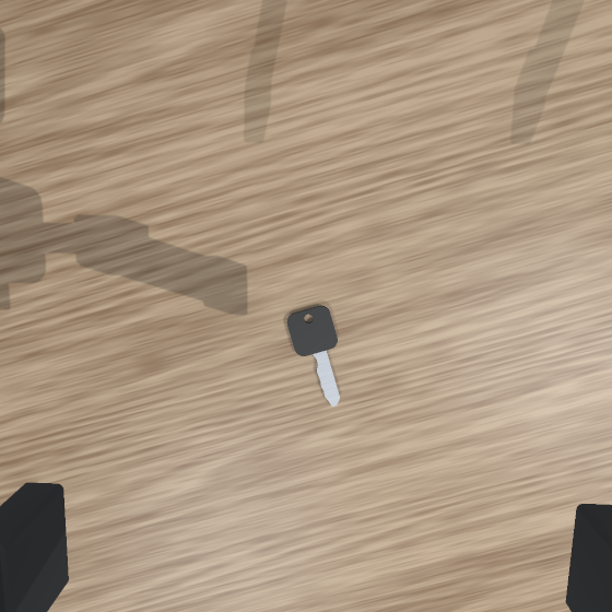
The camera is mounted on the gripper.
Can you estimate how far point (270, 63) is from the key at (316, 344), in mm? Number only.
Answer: 121
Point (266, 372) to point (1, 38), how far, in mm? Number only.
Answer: 181
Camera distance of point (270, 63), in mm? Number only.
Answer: 230
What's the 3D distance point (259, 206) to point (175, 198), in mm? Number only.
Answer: 37
